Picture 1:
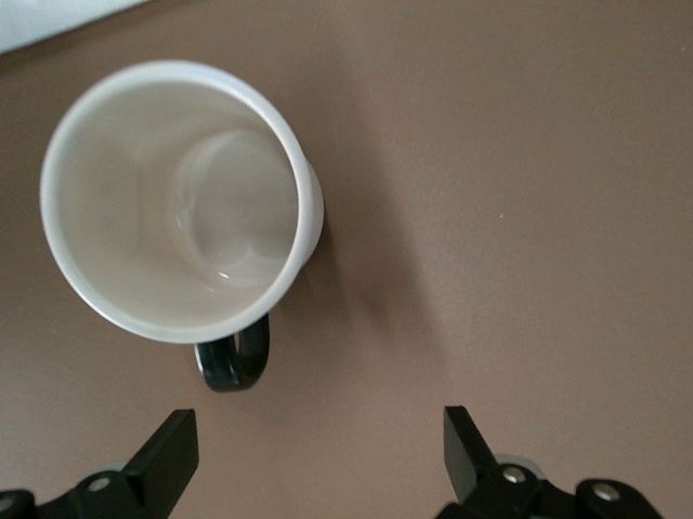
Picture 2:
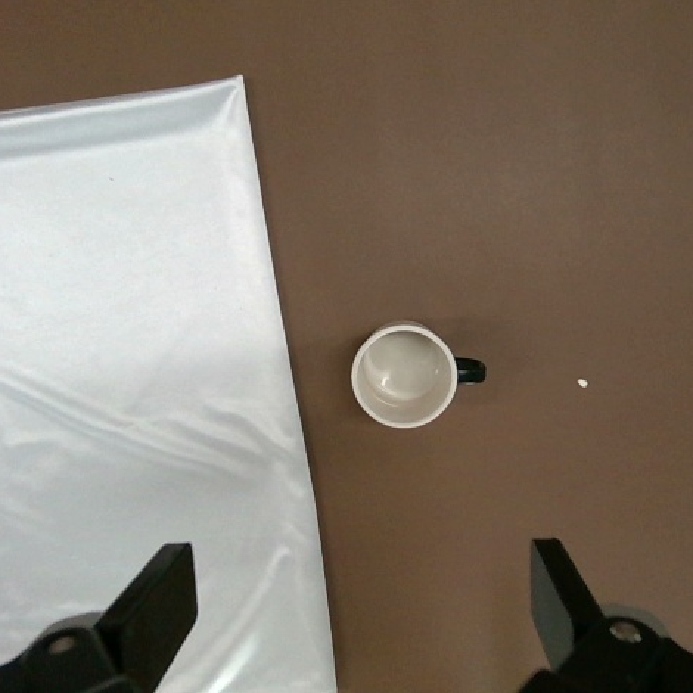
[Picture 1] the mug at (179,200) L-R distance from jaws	81mm left
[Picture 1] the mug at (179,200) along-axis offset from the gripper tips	75mm
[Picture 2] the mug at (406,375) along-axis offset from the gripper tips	433mm
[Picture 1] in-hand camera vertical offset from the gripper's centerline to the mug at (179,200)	85mm up
